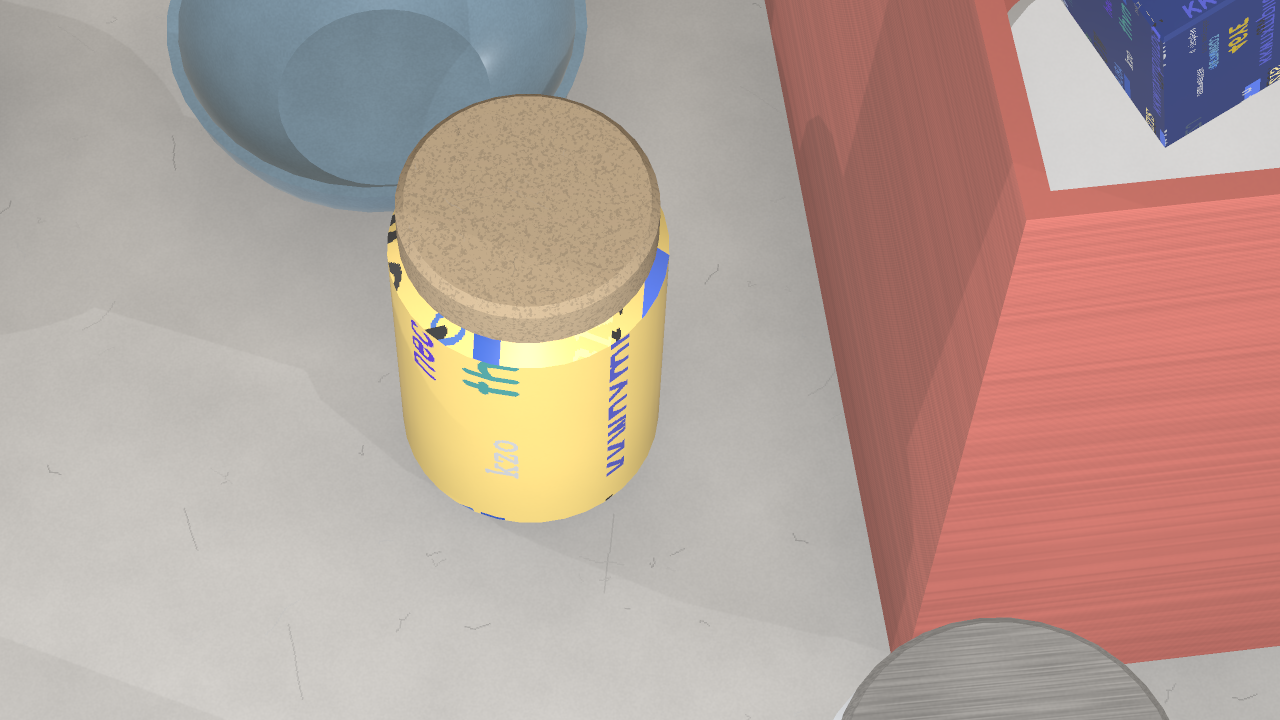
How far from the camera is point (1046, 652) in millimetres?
573

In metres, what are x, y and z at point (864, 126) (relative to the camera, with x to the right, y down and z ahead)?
(0.053, -0.055, 0.666)

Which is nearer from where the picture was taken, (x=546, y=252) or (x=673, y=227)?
(x=546, y=252)

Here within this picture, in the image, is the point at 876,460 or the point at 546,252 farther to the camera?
the point at 876,460

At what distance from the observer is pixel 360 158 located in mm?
771

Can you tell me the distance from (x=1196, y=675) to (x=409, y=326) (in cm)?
21.7

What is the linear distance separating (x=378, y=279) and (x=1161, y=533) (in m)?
0.229

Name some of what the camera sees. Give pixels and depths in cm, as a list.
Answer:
- bowl [358, 80]: 78.3 cm

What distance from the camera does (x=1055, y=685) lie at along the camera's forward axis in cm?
56.9

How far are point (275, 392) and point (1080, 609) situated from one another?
0.217m

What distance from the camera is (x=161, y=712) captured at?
0.695 meters

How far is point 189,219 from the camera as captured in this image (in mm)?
765

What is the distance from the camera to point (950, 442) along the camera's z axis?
0.603 meters

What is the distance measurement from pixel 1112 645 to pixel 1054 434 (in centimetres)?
12.4

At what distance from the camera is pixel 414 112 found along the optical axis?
2.555ft

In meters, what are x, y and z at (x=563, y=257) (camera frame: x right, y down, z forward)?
(-0.017, -0.023, 0.637)

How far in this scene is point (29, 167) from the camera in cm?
77.1

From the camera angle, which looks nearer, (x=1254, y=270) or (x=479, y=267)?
(x=1254, y=270)
